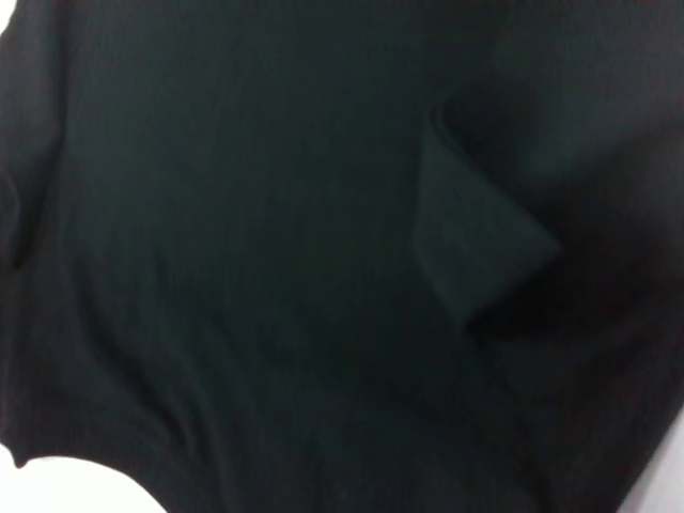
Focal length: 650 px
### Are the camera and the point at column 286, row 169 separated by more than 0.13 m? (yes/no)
yes

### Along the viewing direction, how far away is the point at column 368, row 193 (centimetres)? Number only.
26.9

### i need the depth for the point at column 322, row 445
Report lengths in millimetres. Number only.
261

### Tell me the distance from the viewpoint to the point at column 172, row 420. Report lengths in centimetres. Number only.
30.8

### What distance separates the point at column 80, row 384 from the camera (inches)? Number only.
13.7

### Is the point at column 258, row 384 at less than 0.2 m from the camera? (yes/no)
no

